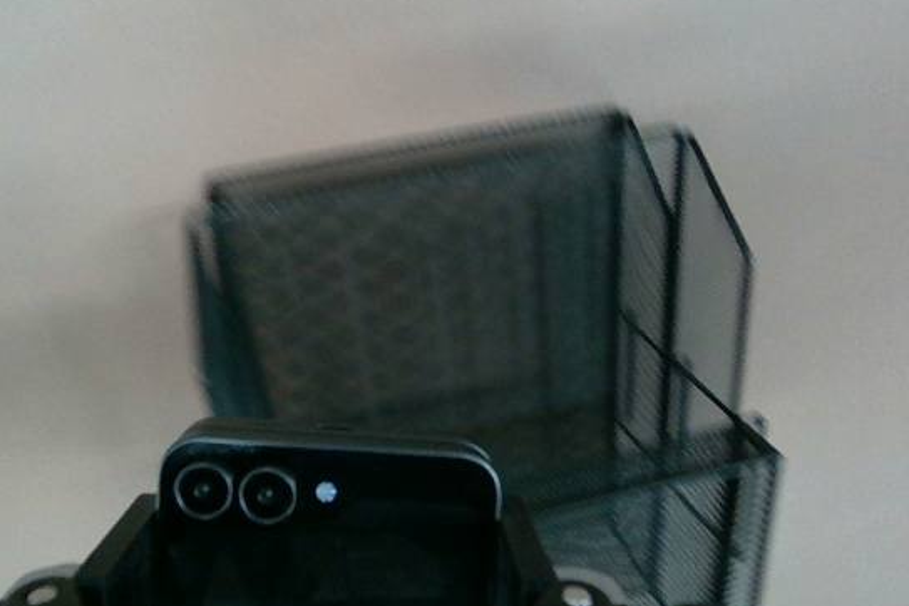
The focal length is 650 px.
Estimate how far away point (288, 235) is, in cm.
37.2
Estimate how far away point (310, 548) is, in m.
0.137
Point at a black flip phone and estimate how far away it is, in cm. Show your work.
Location: (327, 558)
Edge pixels: (161, 550), (494, 556)
Apparent size = sqrt((494 - 161)^2 + (556 - 550)^2) = 333 px
Actual size ≈ 7.1 cm
Distance = focal length * actual size / apparent size = 650 * 7.1 / 333 = 13.9 cm
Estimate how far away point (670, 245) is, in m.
0.345
